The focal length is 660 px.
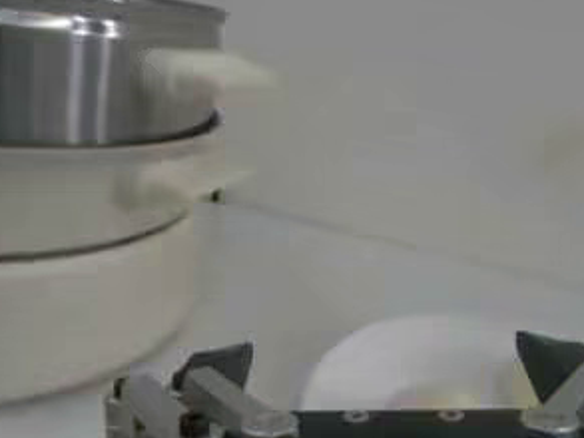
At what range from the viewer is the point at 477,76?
24.25 inches

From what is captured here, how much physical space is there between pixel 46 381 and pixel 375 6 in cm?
46.0

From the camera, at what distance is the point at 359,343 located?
42.3cm

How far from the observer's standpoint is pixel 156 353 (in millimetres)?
392

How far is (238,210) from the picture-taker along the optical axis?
61.5 cm

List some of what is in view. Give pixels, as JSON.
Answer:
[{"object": "baozi", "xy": [443, 397]}]

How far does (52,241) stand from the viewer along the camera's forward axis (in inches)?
11.83

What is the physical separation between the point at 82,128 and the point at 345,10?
1.365ft

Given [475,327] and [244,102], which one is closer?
[475,327]

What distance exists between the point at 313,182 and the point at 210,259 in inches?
8.60

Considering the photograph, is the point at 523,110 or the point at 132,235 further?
the point at 523,110

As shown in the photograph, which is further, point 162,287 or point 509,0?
point 509,0

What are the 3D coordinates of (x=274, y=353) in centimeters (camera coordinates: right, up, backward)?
(-1.0, -8.5, -42.8)

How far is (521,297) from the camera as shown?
0.612m

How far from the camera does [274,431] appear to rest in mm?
151

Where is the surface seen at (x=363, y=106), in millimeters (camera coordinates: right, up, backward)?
(74, 114, -663)

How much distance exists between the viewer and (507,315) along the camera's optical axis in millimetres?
567

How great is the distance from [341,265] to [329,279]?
1.32 inches
